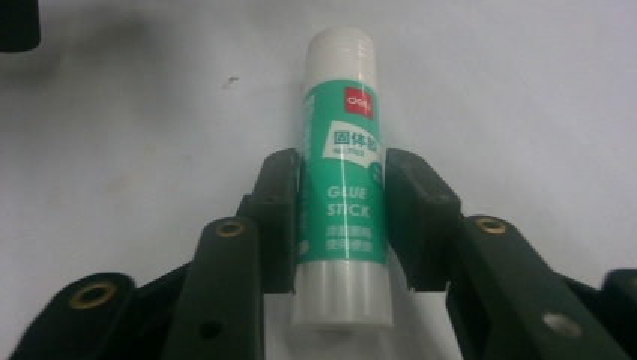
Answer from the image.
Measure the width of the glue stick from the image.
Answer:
21 mm
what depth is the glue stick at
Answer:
70 mm
